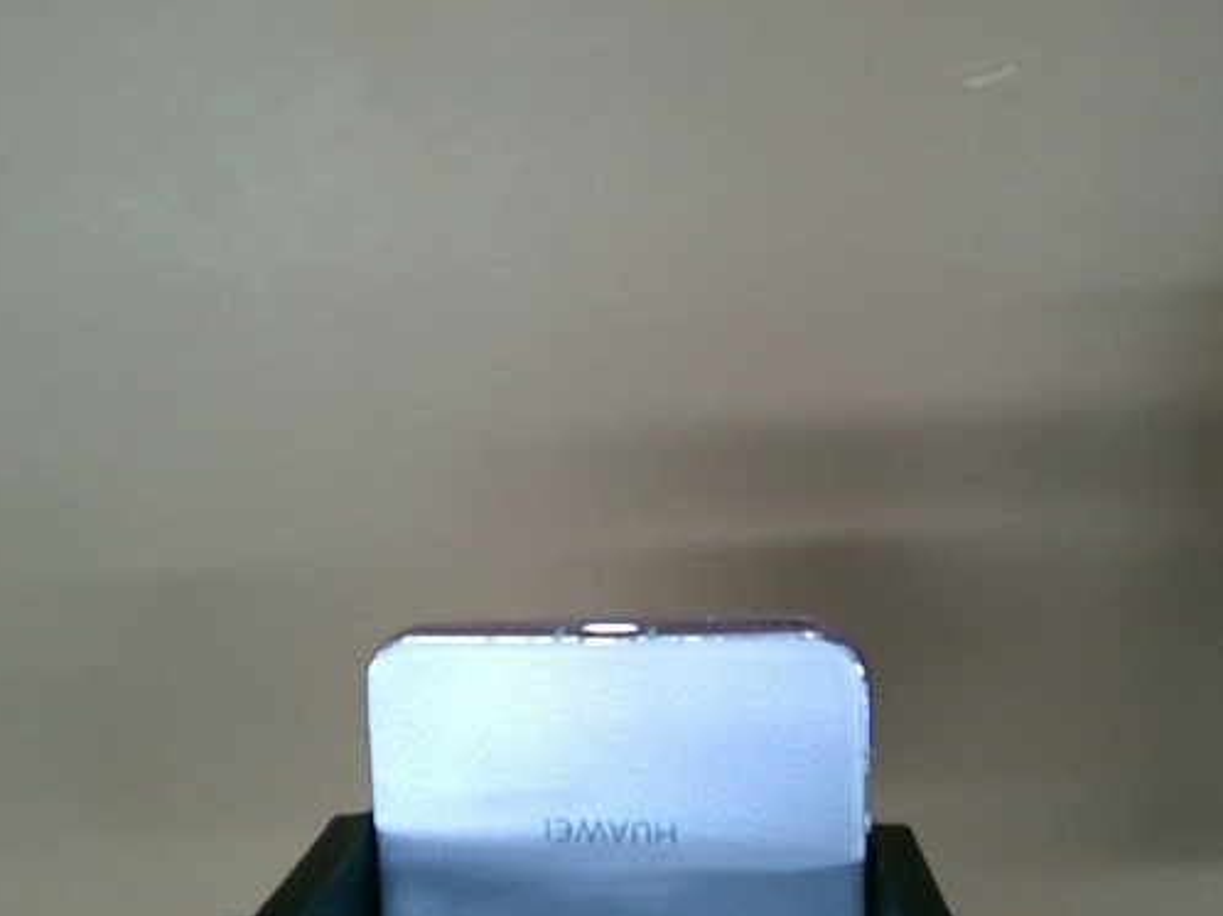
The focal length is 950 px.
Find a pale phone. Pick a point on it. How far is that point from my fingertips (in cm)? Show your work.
Where the fingertips would meet: at (631, 858), depth: about 16.4 cm
Pale phone: at (620, 809), depth: about 13.7 cm
Forward = object depth - fingertip depth = 13.7 - 16.4 = -2.7 cm
Right of the fingertips: about 0.0 cm
Down from the fingertips: about -1.7 cm
Straight-line distance = sqrt(forward^2 + right^2 + down^2) = sqrt((-2.7)^2 + 0.0^2 + (-1.7)^2) = 3.2 cm
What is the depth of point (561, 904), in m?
0.138
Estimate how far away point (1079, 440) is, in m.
0.324
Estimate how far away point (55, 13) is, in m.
0.281
